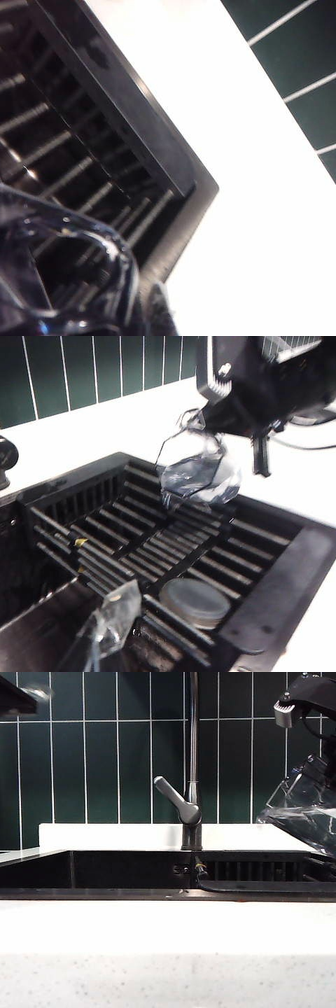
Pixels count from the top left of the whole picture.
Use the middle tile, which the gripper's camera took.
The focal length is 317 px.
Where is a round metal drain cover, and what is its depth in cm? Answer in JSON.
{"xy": [194, 601], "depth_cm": 36.2}
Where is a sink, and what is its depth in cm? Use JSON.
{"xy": [136, 540], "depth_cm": 48.8}
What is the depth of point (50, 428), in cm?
61.7
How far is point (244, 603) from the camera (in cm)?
29.3
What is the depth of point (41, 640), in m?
0.49
